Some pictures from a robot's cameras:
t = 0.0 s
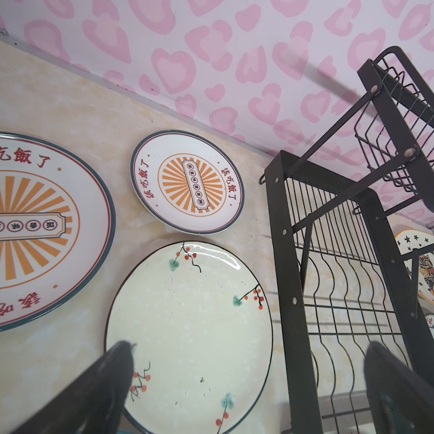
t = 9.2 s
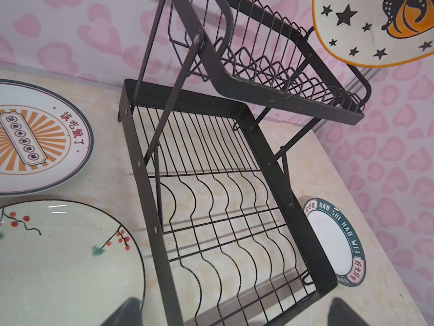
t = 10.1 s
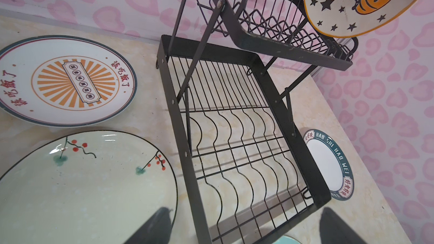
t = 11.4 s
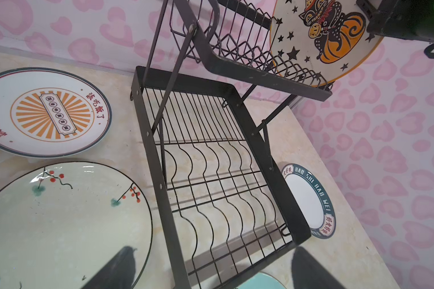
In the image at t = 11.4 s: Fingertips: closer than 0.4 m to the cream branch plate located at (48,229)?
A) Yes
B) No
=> A
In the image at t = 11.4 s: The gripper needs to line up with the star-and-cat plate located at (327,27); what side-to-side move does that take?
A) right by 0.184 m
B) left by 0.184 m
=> A
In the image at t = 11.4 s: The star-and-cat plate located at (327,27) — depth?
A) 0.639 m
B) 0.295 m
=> B
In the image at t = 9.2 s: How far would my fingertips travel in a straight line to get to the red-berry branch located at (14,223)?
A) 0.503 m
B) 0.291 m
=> B
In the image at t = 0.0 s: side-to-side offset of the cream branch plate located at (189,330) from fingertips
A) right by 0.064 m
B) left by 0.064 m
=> B
